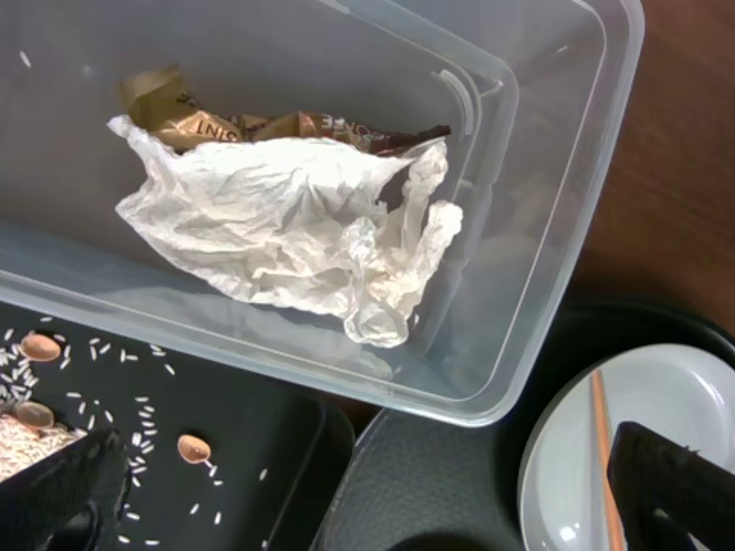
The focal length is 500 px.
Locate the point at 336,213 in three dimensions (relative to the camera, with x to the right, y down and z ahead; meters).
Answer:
(-0.016, -0.031, 0.253)

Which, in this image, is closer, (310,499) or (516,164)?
(516,164)

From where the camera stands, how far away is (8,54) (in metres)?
0.24

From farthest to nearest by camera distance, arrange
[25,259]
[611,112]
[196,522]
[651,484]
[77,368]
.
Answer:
[196,522] > [77,368] > [25,259] > [611,112] > [651,484]

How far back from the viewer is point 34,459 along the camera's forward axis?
249 mm

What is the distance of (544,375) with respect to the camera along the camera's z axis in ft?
1.04

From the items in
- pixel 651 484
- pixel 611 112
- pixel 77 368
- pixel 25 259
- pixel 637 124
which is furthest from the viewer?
pixel 637 124

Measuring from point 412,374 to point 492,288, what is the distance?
5.7 cm

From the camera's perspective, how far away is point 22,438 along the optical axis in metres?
0.25

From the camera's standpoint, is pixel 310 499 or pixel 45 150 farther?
pixel 310 499

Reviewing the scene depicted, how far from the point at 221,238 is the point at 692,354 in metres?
0.30

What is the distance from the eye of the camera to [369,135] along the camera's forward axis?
248 millimetres

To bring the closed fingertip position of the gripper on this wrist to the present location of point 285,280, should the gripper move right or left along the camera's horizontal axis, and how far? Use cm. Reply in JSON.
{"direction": "left", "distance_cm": 4.1}

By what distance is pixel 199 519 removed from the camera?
276 mm

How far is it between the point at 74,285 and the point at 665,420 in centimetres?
36.8

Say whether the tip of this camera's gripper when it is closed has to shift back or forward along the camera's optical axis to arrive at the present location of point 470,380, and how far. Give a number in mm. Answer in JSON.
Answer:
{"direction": "forward", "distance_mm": 124}

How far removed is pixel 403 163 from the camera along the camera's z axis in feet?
0.82

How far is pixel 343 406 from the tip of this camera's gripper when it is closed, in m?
0.20

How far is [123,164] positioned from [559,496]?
0.33m

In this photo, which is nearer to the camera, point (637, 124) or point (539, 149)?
point (539, 149)

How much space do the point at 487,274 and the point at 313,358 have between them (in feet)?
0.31

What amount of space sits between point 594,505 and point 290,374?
0.27 metres

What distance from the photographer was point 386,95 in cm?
27.8

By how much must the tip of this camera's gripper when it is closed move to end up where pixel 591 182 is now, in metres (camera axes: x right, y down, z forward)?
(0.087, -0.070, 0.096)

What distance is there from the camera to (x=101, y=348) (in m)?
0.26

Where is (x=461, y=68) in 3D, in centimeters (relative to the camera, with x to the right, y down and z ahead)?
(5.4, -11.8, 28.1)

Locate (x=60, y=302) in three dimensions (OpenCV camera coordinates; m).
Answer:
(-0.100, 0.009, 0.162)
